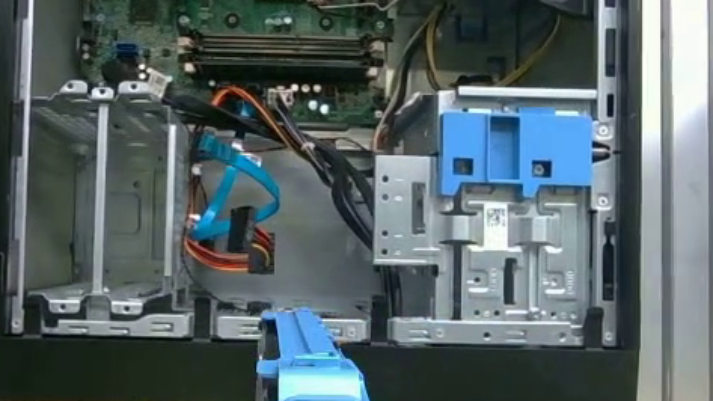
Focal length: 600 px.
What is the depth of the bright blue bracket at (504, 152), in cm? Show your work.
Actual size ≈ 8.2 cm
Opposite edges: (440, 152), (591, 152)
Size in pixels = 591 - 440 = 151 px
Distance = focal length * actual size / size in pixels = 600 * 8.2 / 151 = 32.6 cm
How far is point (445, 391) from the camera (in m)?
0.32
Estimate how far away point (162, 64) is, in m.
0.47
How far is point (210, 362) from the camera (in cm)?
31.6
